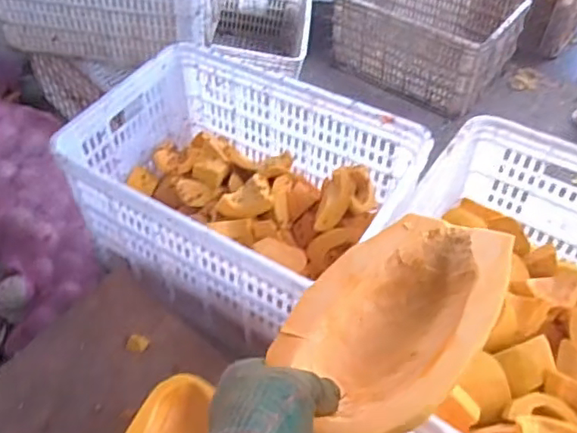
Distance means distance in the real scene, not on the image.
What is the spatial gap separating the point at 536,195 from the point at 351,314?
2.097ft

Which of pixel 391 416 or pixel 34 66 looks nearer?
pixel 391 416

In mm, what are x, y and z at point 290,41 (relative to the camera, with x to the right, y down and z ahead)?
(6, -619, 1973)

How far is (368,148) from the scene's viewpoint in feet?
3.16

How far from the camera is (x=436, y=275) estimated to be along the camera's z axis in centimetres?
47.5

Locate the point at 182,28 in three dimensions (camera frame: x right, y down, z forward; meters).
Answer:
(-0.238, -0.421, 1.232)

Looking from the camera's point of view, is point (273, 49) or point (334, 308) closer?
point (334, 308)

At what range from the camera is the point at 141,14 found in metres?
1.24

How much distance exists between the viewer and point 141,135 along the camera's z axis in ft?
3.47

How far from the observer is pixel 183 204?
101.9cm

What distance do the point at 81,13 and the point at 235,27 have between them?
0.79 meters

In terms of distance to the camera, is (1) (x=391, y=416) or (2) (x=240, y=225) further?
(2) (x=240, y=225)

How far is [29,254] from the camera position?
3.917 ft

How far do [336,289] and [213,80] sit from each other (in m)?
0.71

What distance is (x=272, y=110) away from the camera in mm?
1026

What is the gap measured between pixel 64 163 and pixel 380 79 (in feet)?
3.94

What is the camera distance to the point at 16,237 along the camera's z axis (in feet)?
3.91

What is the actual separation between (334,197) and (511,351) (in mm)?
347

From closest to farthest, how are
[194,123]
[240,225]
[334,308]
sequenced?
[334,308], [240,225], [194,123]

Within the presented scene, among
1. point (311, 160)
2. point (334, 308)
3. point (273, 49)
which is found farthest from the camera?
point (273, 49)

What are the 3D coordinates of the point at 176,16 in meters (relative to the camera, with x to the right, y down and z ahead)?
(-0.249, -0.444, 1.216)

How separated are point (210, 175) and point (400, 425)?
0.73 metres

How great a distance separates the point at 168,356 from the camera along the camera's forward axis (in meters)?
0.86
